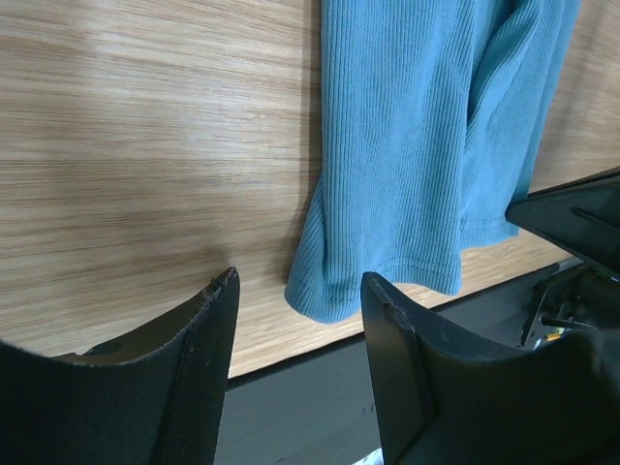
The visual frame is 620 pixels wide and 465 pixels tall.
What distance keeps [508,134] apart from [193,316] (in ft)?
0.636

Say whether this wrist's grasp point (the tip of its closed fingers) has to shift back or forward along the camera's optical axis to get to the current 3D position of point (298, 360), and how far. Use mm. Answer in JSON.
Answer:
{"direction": "forward", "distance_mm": 41}

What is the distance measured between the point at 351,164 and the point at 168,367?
0.336 ft

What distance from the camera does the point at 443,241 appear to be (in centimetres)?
18.2

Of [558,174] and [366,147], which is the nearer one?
[366,147]

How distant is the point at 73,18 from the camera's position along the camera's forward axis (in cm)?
9.4

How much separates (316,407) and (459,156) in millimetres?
152

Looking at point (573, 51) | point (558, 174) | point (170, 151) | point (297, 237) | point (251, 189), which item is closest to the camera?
point (170, 151)

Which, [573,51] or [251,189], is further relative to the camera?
[573,51]

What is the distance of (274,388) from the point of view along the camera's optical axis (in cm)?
18.5

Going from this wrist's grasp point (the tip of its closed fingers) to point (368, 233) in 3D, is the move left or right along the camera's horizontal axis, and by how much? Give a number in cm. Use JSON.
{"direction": "right", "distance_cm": 2.9}

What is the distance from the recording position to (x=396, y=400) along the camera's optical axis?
9.5 centimetres

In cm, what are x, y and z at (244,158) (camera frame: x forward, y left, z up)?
(13.5, 2.4, 2.7)

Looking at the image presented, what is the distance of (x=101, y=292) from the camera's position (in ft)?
0.401

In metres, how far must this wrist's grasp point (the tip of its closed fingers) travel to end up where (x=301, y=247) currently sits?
0.016

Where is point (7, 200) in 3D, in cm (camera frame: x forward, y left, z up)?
(10.0, 8.0, 0.9)

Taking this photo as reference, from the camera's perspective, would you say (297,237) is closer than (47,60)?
No

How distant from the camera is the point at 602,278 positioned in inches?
14.97

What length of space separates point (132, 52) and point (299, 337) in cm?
13.7

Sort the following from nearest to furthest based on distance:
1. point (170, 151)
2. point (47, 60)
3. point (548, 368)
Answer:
1. point (548, 368)
2. point (47, 60)
3. point (170, 151)

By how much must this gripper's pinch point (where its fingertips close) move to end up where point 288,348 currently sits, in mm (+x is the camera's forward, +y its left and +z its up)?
(35, 8, -37)

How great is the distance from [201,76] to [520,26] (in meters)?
0.154

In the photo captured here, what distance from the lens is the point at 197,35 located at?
11.2 centimetres

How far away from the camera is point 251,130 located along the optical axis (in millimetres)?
132

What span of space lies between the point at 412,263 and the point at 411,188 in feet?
0.125

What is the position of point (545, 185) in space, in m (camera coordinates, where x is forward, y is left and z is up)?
(0.285, -0.178, 0.037)

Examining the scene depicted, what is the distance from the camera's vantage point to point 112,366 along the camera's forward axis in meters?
0.051
